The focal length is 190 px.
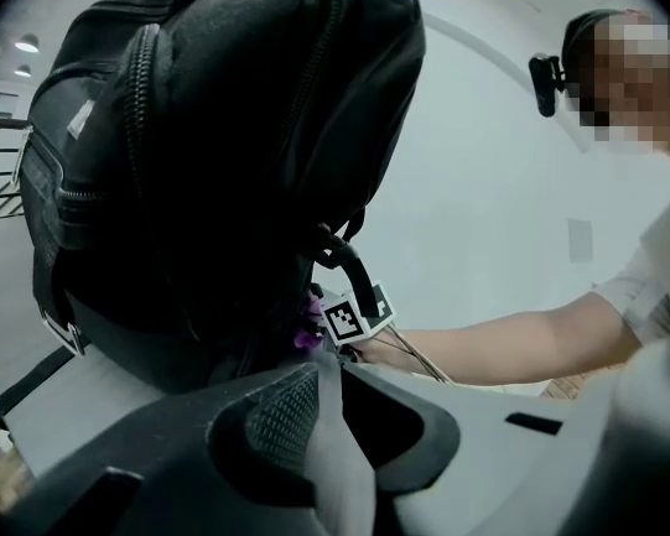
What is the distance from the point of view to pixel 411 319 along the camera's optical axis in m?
0.74

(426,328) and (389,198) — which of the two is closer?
(389,198)

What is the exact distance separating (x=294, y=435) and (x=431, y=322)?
2.646ft

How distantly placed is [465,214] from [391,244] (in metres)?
0.32

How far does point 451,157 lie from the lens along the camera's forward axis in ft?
1.96

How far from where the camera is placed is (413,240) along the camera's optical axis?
2.226 ft

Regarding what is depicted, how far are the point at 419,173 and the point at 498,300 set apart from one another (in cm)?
65.1

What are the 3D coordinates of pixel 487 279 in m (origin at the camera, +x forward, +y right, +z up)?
(0.677, 0.649, -0.043)

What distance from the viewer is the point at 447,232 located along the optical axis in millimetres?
659

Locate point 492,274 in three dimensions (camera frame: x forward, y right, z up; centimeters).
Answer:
(67.1, 67.1, -2.2)

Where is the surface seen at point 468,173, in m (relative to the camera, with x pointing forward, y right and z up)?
(0.603, 0.520, 0.368)

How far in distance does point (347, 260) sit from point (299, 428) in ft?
0.42

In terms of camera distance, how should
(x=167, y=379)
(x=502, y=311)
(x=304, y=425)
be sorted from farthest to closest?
(x=502, y=311)
(x=167, y=379)
(x=304, y=425)

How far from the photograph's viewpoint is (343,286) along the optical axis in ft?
2.38

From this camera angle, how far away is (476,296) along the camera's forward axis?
0.70 meters

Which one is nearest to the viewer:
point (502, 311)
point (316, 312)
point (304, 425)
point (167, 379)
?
point (304, 425)

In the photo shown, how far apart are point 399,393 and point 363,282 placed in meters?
0.13

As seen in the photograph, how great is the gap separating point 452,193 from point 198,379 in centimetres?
85.5

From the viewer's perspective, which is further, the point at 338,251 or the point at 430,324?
the point at 430,324

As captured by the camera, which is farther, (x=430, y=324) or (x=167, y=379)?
(x=430, y=324)

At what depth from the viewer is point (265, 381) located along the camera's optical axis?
2.72 inches

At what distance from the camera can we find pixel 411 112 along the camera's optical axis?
57.2 centimetres

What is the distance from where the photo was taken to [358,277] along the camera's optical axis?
0.18m
